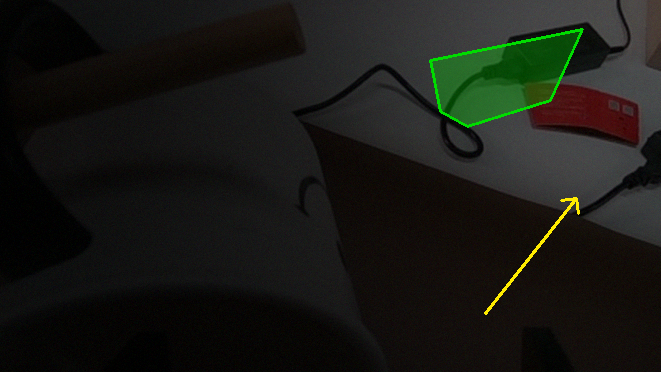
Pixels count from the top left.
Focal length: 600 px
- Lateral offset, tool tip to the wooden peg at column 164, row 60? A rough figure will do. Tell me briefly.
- It comes to 28 mm left.
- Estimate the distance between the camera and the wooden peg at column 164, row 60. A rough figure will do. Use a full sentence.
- The wooden peg at column 164, row 60 sits about 104 mm away.
